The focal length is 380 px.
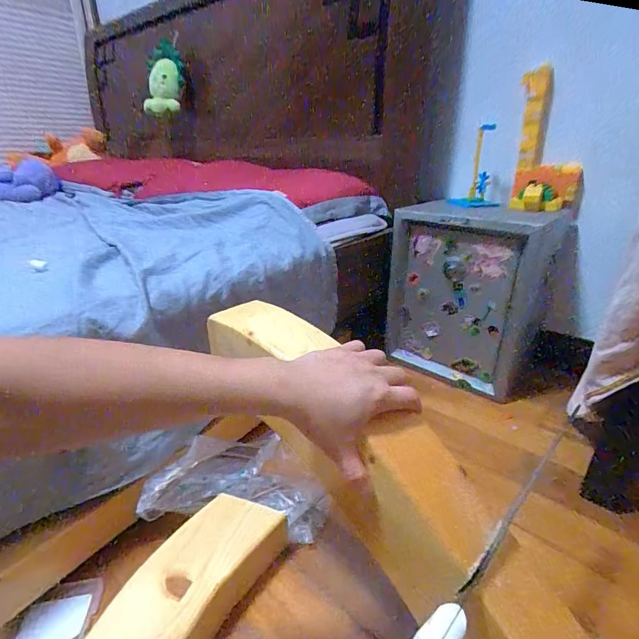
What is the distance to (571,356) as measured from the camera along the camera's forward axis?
0.797 m

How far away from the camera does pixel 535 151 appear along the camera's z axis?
862mm

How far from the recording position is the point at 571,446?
795mm

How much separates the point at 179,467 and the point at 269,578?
0.194 meters

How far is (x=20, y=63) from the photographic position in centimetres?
176.3

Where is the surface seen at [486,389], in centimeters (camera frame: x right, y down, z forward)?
(38.2, 16.0, 88.0)

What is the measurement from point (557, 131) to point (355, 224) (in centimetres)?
48.5

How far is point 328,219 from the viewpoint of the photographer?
913 millimetres

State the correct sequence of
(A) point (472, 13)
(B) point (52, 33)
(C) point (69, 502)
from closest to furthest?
(C) point (69, 502), (A) point (472, 13), (B) point (52, 33)

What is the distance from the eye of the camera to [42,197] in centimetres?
126.5

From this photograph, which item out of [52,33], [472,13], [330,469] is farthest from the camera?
[52,33]

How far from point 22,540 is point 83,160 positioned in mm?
1784

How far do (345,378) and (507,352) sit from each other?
664 mm

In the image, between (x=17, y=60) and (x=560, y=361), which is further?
(x=17, y=60)

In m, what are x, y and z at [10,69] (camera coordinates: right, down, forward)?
(-1.419, -1.148, 1.761)

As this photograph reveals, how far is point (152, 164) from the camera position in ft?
4.669

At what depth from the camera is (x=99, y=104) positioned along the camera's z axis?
1.552m

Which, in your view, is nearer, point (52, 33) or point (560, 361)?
point (560, 361)

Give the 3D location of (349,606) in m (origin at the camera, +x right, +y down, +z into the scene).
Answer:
(0.038, 0.363, 0.485)

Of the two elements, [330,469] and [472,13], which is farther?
[472,13]

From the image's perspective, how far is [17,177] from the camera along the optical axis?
4.096 ft

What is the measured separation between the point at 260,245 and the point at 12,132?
1.755m

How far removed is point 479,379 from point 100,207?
111.4 centimetres
